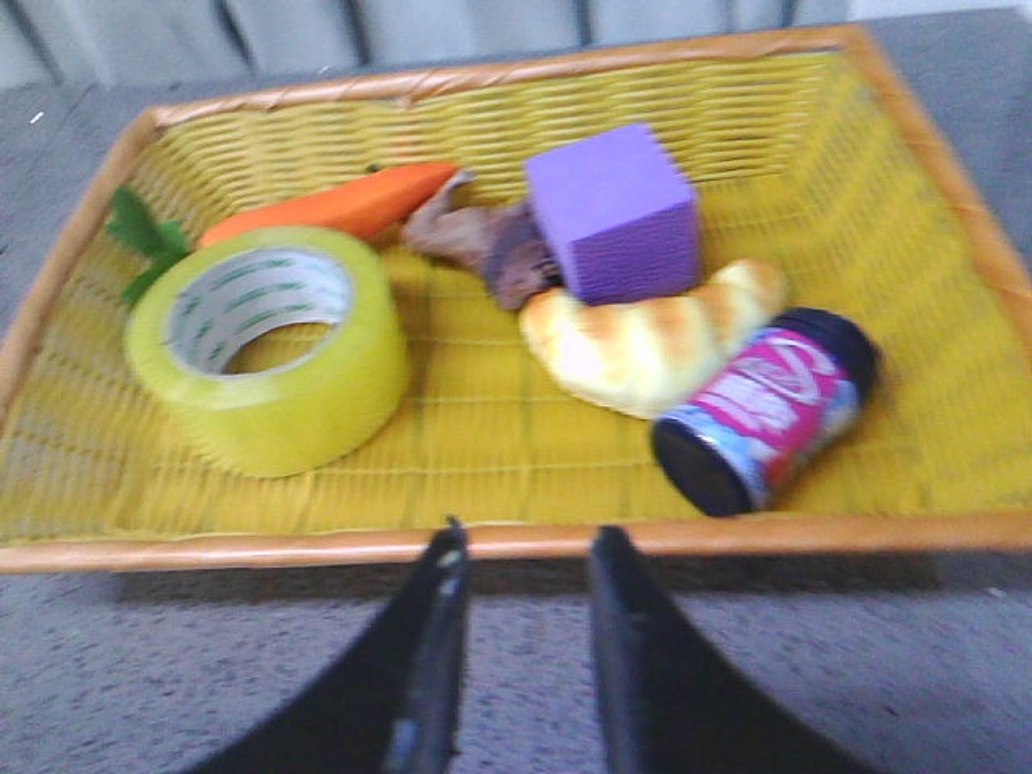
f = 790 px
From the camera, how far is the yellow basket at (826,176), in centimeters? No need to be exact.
~39 centimeters

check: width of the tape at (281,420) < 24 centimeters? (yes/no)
yes

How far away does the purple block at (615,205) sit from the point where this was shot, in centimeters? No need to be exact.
~34 centimeters

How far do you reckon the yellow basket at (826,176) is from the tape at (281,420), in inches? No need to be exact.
~11 inches

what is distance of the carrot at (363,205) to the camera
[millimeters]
~407 millimeters

